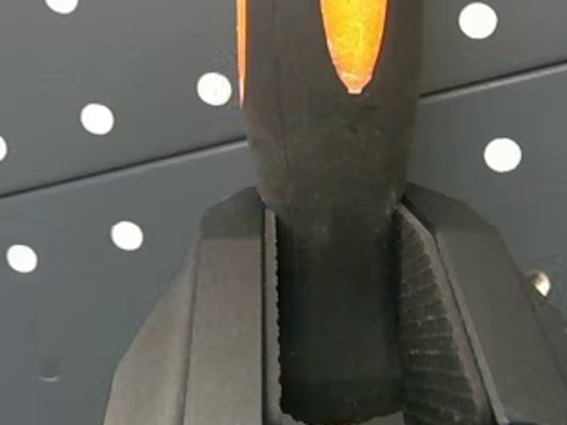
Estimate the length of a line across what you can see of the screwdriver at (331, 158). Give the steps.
True size ≈ 1.8 cm
Opposite edges: (255, 158), (406, 158)
Apparent size = 406 - 255 = 151 px
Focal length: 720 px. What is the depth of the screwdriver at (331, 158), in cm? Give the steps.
Distance = focal length · true size / apparent size = 720 · 1.8 / 151 = 8.6 cm
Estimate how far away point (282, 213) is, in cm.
8.3
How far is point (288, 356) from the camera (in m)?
0.084
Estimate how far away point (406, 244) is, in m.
0.081
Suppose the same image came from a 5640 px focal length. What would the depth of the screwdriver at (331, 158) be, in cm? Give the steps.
Distance = focal length · true size / apparent size = 5640 · 1.8 / 151 = 67.2 cm
